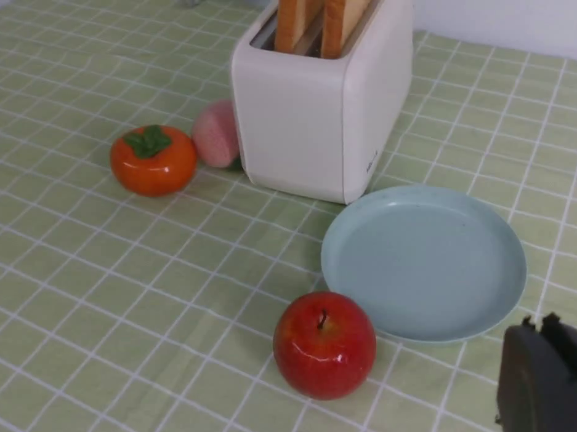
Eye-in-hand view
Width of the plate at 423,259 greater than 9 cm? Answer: Yes
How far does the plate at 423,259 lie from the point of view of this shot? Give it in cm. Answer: 53.9 cm
